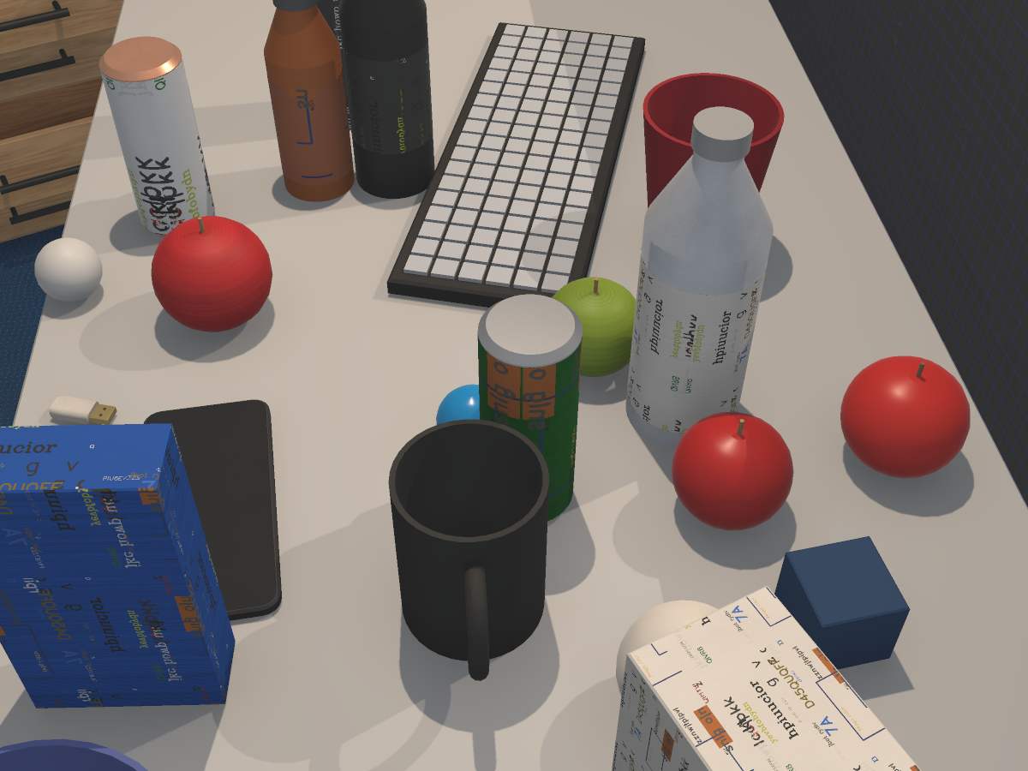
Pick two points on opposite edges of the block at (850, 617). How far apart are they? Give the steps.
Physical span ≈ 6.7 cm
Edges: (812, 548), (875, 661)
Apparent span = √((875 - 812)² + (661 - 548)²) = 129 px
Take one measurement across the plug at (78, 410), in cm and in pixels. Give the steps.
Physical span ≈ 4.0 cm
Edges: (51, 406), (114, 416)
Apparent span = √((114 - 51)² + (416 - 406)²) = 64 px
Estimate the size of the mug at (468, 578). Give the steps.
Physical span ≈ 12.1 cm
Edges: (468, 420), (468, 666)
Apparent span = 666 - 420 = 246 px
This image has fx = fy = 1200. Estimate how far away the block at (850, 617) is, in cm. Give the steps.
Depth = focal length × physical span / apparent span = 1200 × 6.7 / 129 = 62.3 cm
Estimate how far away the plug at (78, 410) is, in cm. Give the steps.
Depth = focal length × physical span / apparent span = 1200 × 4.0 / 64 = 75.0 cm
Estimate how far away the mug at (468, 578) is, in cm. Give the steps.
Depth = focal length × physical span / apparent span = 1200 × 12.1 / 246 = 59.0 cm
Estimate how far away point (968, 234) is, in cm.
90.2
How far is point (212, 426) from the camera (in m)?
0.73
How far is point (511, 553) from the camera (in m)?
0.57
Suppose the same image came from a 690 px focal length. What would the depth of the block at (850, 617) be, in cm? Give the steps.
Depth = focal length × physical span / apparent span = 690 × 6.7 / 129 = 35.8 cm
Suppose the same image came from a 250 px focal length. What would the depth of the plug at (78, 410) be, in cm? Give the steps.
Depth = focal length × physical span / apparent span = 250 × 4.0 / 64 = 15.6 cm
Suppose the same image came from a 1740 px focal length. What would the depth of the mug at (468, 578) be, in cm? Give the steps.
Depth = focal length × physical span / apparent span = 1740 × 12.1 / 246 = 85.6 cm
